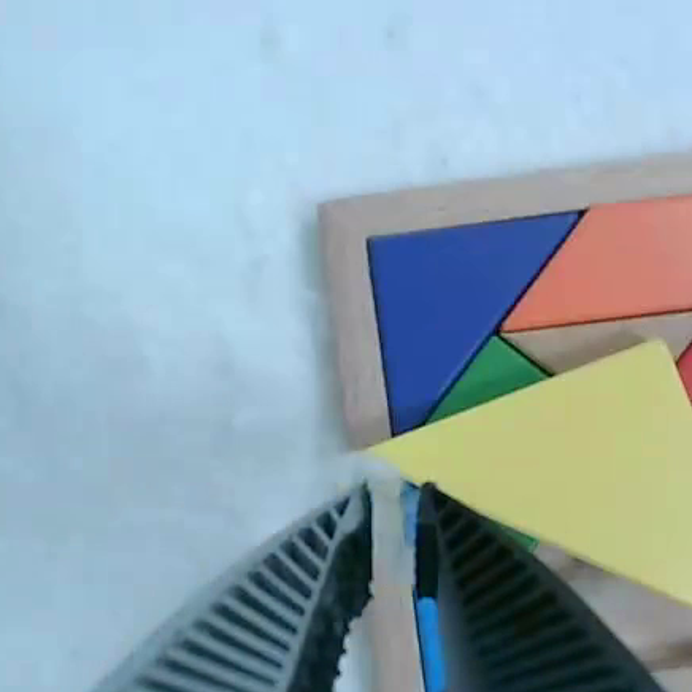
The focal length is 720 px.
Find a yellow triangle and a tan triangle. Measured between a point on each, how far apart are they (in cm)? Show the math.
Yellow triangle: at (591, 459), depth ≈ 14.0 cm
Tan triangle: at (562, 348), depth ≈ 14.6 cm
Offset in the image plane ≈ 2.2 cm
Depth offset = 14.6 − 14.0 = 0.6 cm
Distance = √(offset in the image plane² + depth offset²) = √(2.2² + 0.6²) = 2.3 cm
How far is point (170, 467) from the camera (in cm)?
15.3
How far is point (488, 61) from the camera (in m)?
0.152
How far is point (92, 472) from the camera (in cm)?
15.3
